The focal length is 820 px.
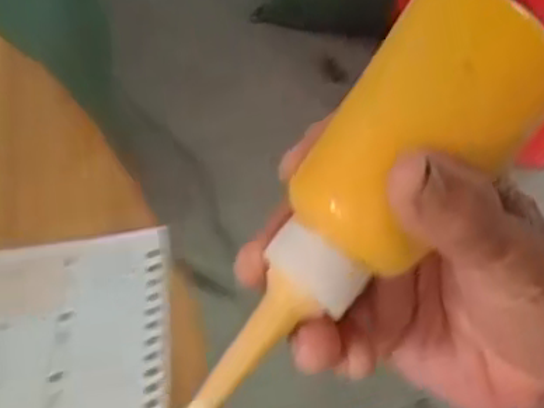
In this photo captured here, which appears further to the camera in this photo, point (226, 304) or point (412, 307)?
point (226, 304)

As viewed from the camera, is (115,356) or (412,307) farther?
(115,356)

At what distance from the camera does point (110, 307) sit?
1.141 ft

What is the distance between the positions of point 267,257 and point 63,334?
134 mm

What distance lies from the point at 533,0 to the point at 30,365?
124.1 centimetres

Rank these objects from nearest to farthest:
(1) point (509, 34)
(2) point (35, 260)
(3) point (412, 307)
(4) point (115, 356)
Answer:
(1) point (509, 34), (3) point (412, 307), (4) point (115, 356), (2) point (35, 260)

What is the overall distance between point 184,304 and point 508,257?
0.159 m

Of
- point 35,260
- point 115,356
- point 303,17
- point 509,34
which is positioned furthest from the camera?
point 303,17

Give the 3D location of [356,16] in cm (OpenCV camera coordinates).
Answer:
(18.1, -40.0, 175.1)

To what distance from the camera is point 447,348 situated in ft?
0.909

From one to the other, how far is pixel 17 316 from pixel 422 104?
0.674 feet

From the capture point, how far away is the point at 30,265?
371mm

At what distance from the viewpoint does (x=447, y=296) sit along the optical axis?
27.7 cm

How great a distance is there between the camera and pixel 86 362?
0.326 meters

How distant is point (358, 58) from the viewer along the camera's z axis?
6.974 feet

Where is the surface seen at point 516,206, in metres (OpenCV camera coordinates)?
(0.078, 0.001, 0.260)

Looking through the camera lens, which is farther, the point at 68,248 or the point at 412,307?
the point at 68,248

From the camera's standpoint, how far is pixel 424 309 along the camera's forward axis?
0.915ft

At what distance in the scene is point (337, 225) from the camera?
0.758 ft

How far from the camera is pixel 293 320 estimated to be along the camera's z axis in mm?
239

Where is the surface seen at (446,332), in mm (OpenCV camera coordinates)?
(60, 44, 278)

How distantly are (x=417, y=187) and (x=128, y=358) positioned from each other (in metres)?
0.162

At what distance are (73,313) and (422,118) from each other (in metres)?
0.188
